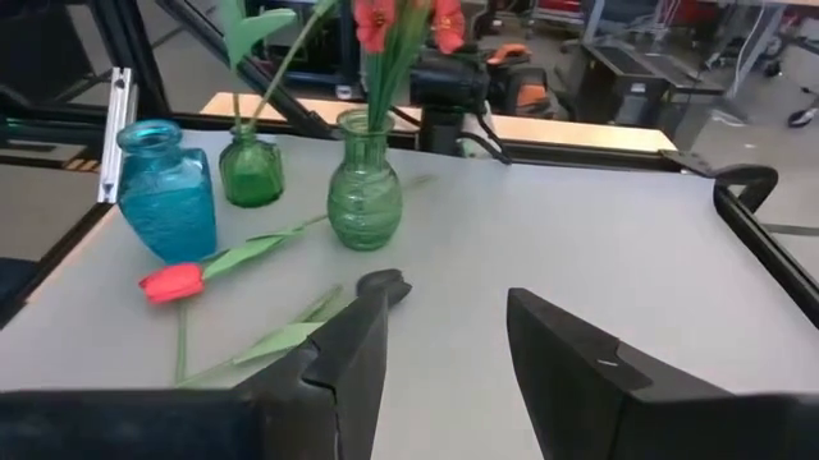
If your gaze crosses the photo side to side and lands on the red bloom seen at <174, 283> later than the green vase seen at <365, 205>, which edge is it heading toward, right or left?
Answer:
left
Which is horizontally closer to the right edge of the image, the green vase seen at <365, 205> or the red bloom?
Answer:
the green vase
